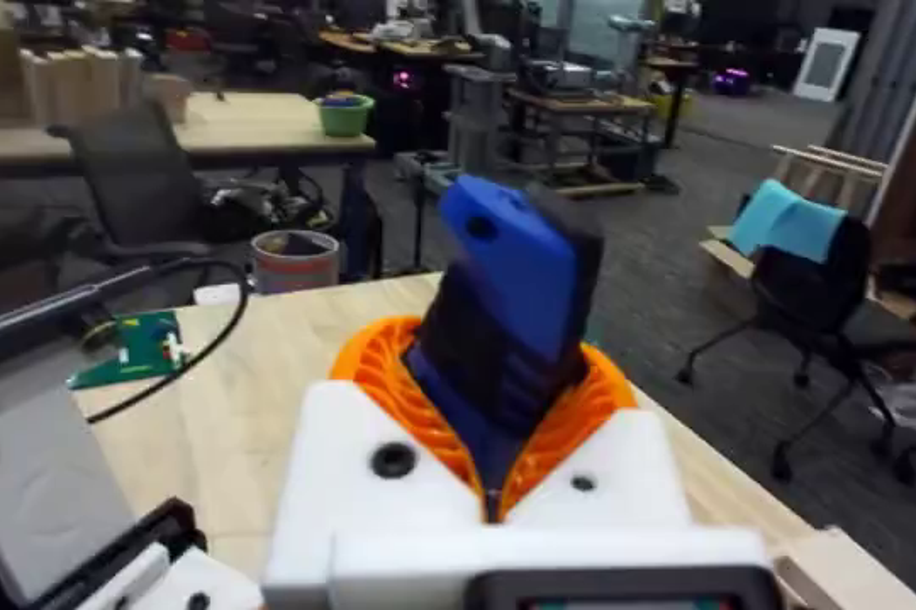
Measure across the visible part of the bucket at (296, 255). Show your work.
Actual size ≈ 14.9 cm
Edges: (253, 262), (340, 262)
Apparent size = 340 - 253 = 87 px
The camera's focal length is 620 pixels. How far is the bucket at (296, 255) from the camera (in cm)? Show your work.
Depth = focal length × actual size / apparent size = 620 × 14.9 / 87 = 106.2 cm
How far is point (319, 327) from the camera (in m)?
0.895
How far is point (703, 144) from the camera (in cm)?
718.2
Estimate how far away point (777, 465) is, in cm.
204.7
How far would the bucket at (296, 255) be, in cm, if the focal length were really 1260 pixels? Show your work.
Depth = focal length × actual size / apparent size = 1260 × 14.9 / 87 = 215.8 cm
